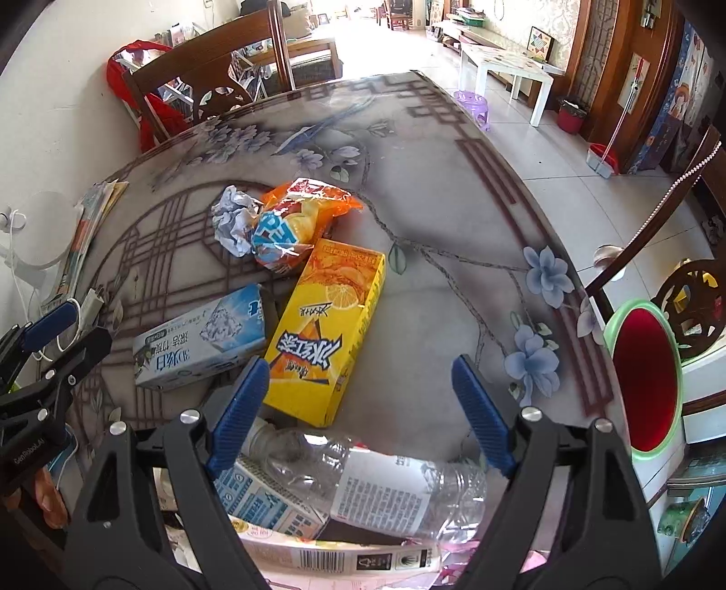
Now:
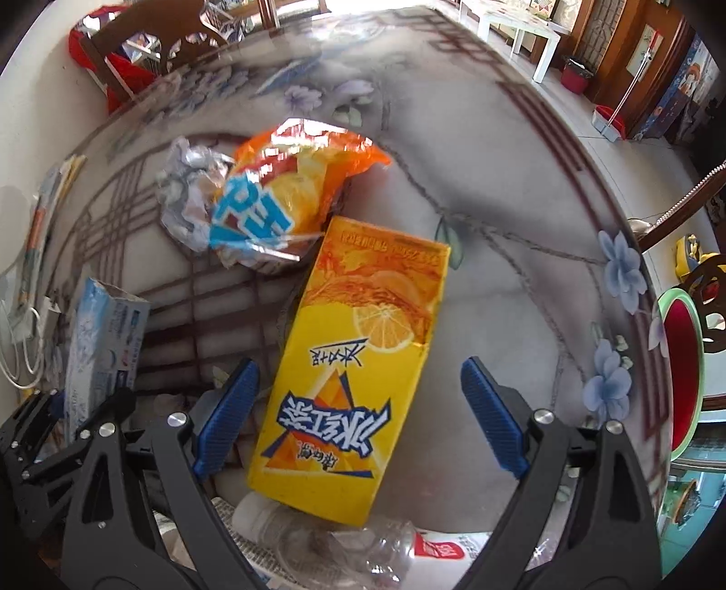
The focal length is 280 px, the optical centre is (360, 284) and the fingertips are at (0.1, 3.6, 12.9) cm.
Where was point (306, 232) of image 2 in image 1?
[304, 243]
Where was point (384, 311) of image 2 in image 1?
[343, 288]
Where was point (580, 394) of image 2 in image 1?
[502, 364]
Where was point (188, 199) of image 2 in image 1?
[234, 224]
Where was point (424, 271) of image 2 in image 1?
[366, 267]
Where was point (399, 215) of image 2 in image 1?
[365, 241]
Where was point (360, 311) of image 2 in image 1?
[329, 288]
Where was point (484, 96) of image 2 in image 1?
[443, 153]
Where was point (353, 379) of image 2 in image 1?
[322, 323]
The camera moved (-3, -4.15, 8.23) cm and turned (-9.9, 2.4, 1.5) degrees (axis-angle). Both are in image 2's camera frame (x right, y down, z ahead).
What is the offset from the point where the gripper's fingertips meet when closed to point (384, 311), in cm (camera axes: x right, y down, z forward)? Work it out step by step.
Match in image 1: (343, 288)
Lens distortion: small
Without the rotation = (343, 288) rotated by (9.9, -2.4, -1.5) degrees = (330, 240)
Disparity in y = 240 − 311 = -71 px
Pixels from centre = 240 − 284 = -44 px
Depth = (focal length × move down − pixels from centre × move ahead) ÷ disparity = (280 × (-4.15) − (-44) × 8.23) ÷ (-71) = (-1162 − (-362.12)) ÷ (-71) = -799.88 ÷ (-71) = 11.3 cm
Right of the camera = (x − centre x) × depth ÷ focal length = (384 − 360) × 11.3 ÷ 280 = 1.0 cm
Down from the camera = (y − centre y) × depth ÷ focal length = (311 − 284) × 11.3 ÷ 280 = 1.1 cm
From the fingertips = (right, down, depth) − fingertips = (1.0, 1.1, 11.3) − (0.1, 3.6, 12.9) = (0.9, -2.5, -1.6) cm
Between the fingers? no
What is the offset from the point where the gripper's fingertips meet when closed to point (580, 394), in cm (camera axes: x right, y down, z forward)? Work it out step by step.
Match in image 1: (502, 364)
Lens distortion: too large to triangulate
Depth by eye ≈ 12.1 cm
Right of the camera ≈ 13.4 cm
Down from the camera ≈ 6.7 cm
From the fingertips = (right, down, depth) − fingertips = (13.4, 6.7, 12.1) − (0.1, 3.6, 12.9) = (13.3, 3.1, -0.8) cm
Between the fingers? no
